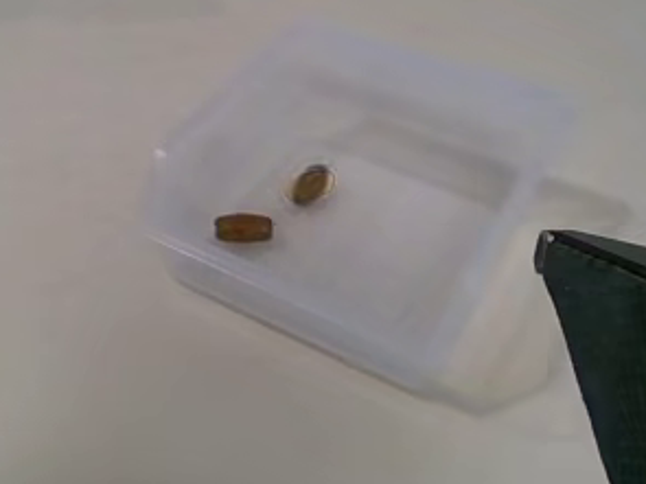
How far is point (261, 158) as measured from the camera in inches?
13.08

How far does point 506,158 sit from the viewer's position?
34.4 cm

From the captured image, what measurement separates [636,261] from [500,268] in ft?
0.694

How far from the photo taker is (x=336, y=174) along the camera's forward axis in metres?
0.330

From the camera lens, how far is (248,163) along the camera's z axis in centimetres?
33.0

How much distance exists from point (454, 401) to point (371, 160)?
111mm

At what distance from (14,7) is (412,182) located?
0.725 feet

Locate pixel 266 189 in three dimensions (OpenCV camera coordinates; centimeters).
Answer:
(-2.2, -2.0, 32.0)

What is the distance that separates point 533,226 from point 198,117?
5.27 inches

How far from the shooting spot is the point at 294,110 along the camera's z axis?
1.169ft

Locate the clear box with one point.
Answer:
[338,320]

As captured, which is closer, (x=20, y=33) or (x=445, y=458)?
(x=445, y=458)

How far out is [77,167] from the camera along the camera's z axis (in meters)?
0.319

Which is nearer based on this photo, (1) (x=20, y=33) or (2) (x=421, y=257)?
(2) (x=421, y=257)

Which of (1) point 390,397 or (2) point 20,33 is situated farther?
(2) point 20,33

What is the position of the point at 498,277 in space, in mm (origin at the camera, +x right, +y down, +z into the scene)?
(56, 11, 297)

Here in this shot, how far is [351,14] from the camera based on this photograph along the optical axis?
0.421 metres

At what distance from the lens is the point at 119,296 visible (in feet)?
0.905
